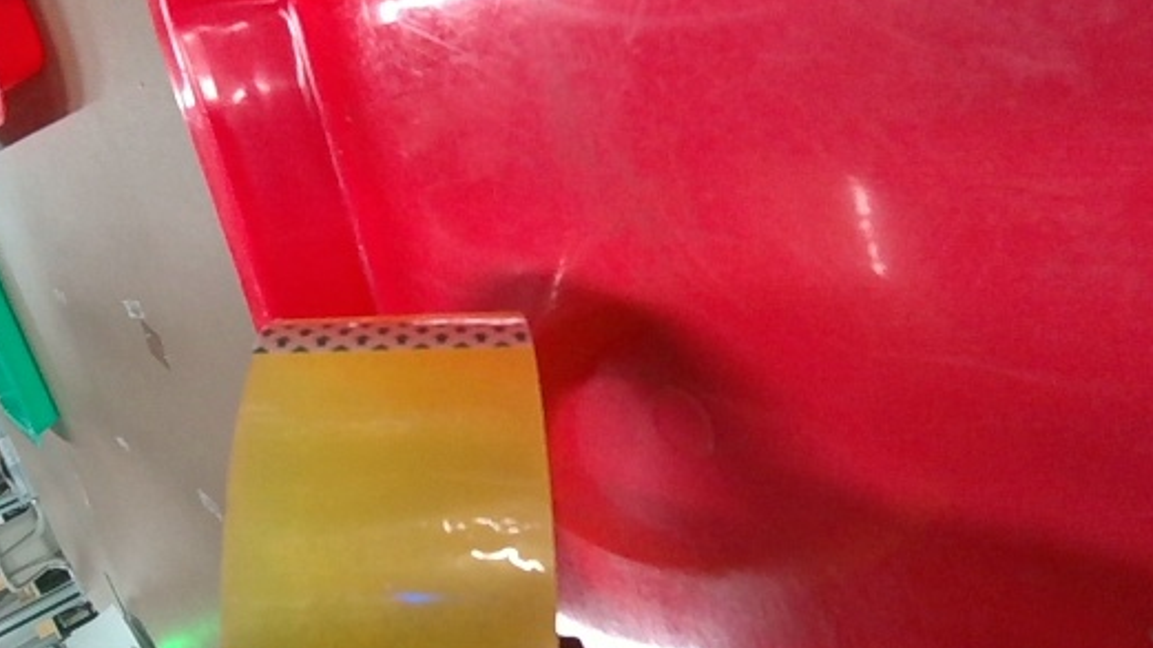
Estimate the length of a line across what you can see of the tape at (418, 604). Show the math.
Actual size: about 4.7 cm
Edge pixels: (225, 612), (555, 599)
Size in pixels = sqrt((555 - 225)^2 + (612 - 599)^2) = 330 px
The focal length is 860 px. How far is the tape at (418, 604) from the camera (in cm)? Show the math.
Depth = focal length * actual size / size in pixels = 860 * 4.7 / 330 = 12.2 cm
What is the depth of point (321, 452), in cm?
12.9
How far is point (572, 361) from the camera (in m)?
0.19
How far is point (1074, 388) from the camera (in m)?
0.11
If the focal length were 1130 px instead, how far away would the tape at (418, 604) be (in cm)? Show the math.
Depth = focal length * actual size / size in pixels = 1130 * 4.7 / 330 = 16.1 cm
